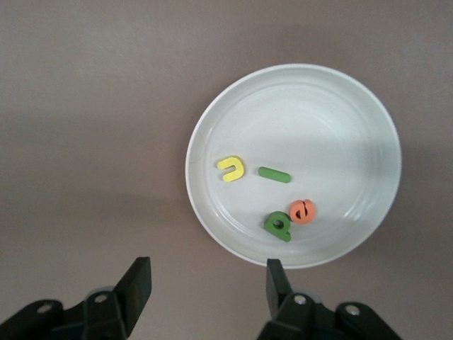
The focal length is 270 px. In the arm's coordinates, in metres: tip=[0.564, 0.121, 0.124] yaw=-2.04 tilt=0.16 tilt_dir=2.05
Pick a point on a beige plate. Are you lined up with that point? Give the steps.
Beige plate: at (340, 127)
Going straight down, the gripper lands at: (227, 198)
Offset right in the image: about 0.107 m
Offset up in the image: about 0.074 m
Image right, in the arm's axes = (cos(yaw), sin(yaw)) = (cos(-2.04), sin(-2.04)) = (-0.452, -0.892)
Image up, in the arm's axes = (-sin(yaw), cos(yaw)) = (0.892, -0.452)
Move = offset right * image right + offset up * image up = 0.107 * (-0.452, -0.892) + 0.074 * (0.892, -0.452) = (0.018, -0.129) m
New position = tip + move = (0.564, 0.121) + (0.018, -0.129) = (0.582, -0.008) m
Length of the move = sqrt(0.018^2 + (-0.129)^2) = 0.130 m
Lined up (within 0.02 m)? 0.130 >= 0.02, so no
